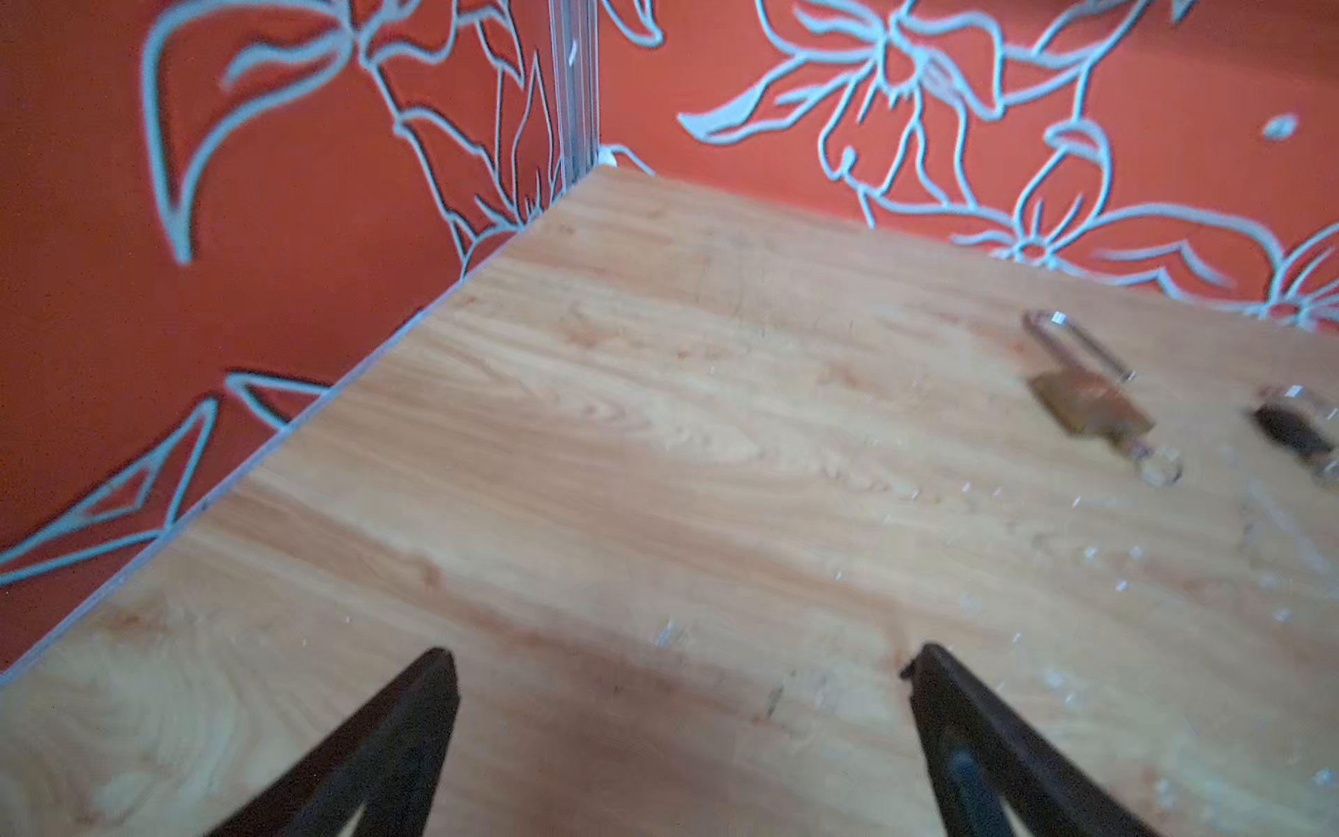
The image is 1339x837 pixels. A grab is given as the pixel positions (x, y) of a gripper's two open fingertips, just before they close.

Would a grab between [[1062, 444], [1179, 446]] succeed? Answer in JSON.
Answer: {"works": false, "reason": "slips"}

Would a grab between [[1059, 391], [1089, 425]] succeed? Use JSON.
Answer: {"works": false, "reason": "too_narrow"}

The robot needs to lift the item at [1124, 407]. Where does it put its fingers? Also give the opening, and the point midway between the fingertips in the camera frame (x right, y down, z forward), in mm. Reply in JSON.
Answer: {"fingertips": [[1020, 389], [1161, 433]], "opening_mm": 89, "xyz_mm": [282, 6, 323]}

